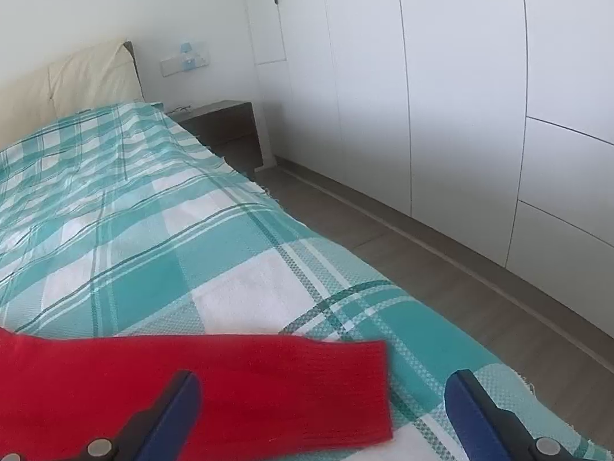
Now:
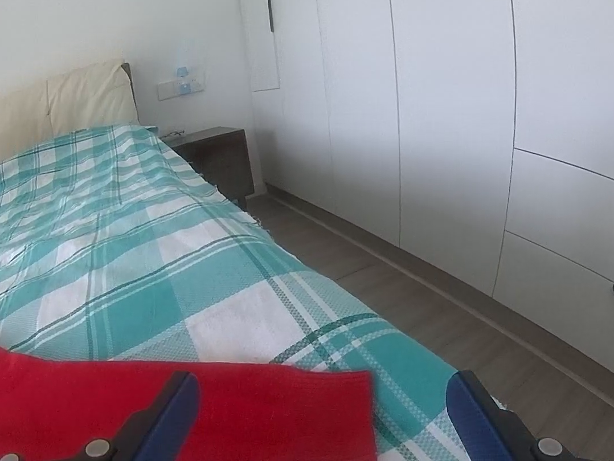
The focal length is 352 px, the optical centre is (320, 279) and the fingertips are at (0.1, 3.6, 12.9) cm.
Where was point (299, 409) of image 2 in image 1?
[310, 382]
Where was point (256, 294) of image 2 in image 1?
[265, 262]
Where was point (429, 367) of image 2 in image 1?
[446, 336]
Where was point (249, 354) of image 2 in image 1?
[258, 325]
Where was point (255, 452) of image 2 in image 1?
[264, 428]
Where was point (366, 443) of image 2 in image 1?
[381, 417]
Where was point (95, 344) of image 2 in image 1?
[100, 321]
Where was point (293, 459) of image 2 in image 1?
[304, 436]
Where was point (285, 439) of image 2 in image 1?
[295, 414]
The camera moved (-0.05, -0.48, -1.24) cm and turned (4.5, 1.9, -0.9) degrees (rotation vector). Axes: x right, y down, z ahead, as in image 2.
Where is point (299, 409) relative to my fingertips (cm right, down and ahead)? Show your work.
Same point in image 1: (310, 382)
Lens distortion: small
Without the rotation = (310, 382) rotated by (-4.5, -1.9, 0.9) degrees = (296, 413)
Shift in y = 413 - 409 = 4 px, too small to triangulate
Estimated depth ≈ 20.9 cm
Right of the camera ≈ -1.4 cm
Down from the camera ≈ 8.1 cm
Offset = (right, down, depth) - fingertips = (-1.4, 8.1, 20.9) - (0.1, 3.6, 12.9) = (-1.5, 4.5, 8.0) cm
Between the fingers? no
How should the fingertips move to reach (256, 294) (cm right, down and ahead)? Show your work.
Same point in image 1: (265, 262)
Lens distortion: small
Without the rotation = (265, 262) rotated by (-4.5, -1.9, 0.9) degrees = (253, 289)
Shift in y = 289 - 294 = -5 px, too small to triangulate
Estimated depth ≈ 29.6 cm
Right of the camera = (x - centre x) · depth / focal length = (256 - 320) · 29.6 / 352 = -5.4 cm
Down from the camera = (y - centre y) · depth / focal length = (294 - 279) · 29.6 / 352 = 1.3 cm
Offset = (right, down, depth) - fingertips = (-5.4, 1.3, 29.6) - (0.1, 3.6, 12.9) = (-5.5, -2.3, 16.7) cm
Between the fingers? no
